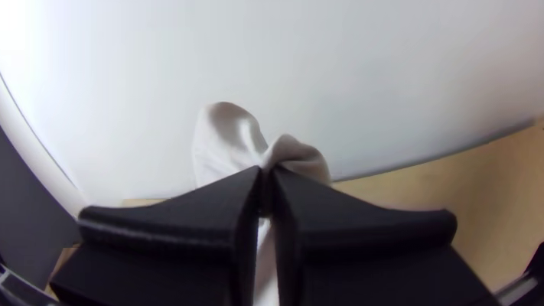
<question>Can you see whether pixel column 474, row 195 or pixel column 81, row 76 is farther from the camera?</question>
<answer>pixel column 81, row 76</answer>
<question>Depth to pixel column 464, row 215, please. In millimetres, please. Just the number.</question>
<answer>327</answer>
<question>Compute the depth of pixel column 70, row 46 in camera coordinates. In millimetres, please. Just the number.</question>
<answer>439</answer>
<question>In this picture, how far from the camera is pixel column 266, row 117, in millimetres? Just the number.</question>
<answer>481</answer>
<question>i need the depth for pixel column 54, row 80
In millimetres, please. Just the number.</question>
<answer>521</answer>
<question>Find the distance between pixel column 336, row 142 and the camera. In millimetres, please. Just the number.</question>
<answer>493</answer>
